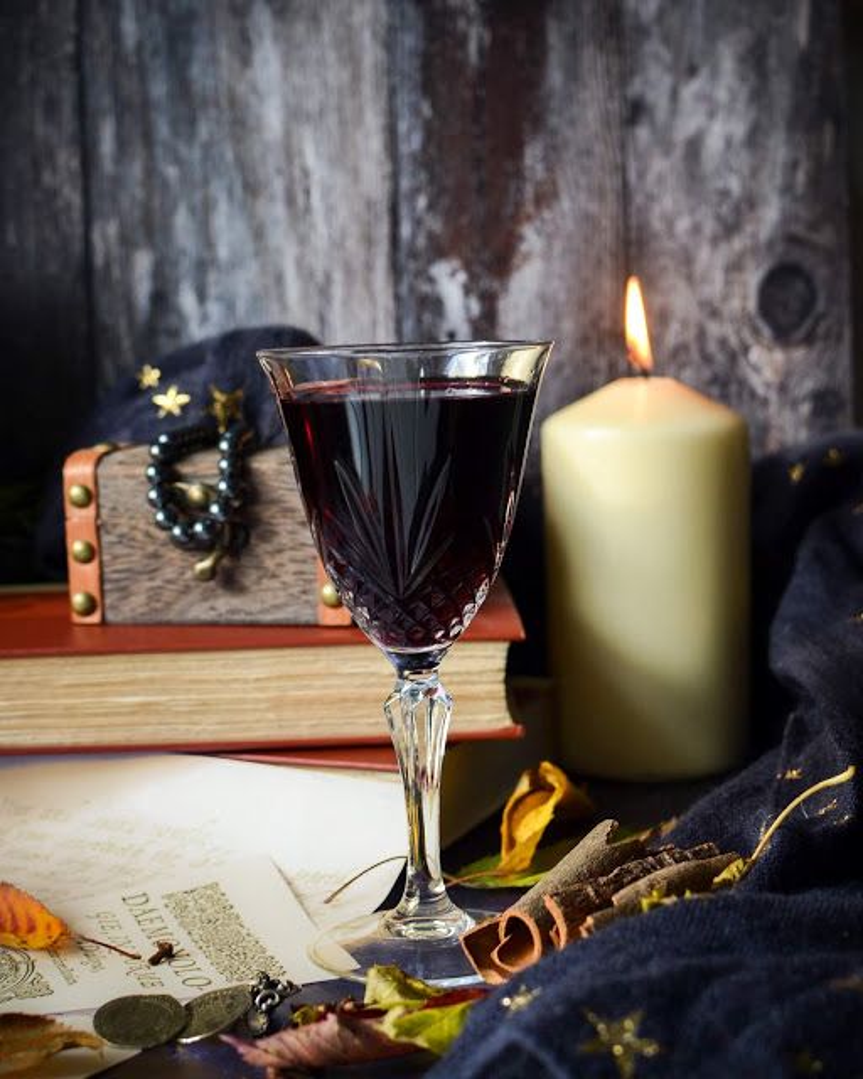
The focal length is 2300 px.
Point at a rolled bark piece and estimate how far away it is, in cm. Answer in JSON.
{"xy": [533, 909], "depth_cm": 65.5}
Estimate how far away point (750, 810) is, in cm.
73.5
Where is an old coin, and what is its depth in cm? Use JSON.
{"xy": [140, 1020], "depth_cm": 62.8}
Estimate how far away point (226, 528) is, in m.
0.80
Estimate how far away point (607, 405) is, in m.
0.85
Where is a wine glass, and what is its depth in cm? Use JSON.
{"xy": [410, 563], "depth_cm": 68.4}
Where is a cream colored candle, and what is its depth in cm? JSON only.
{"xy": [649, 579], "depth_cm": 83.8}
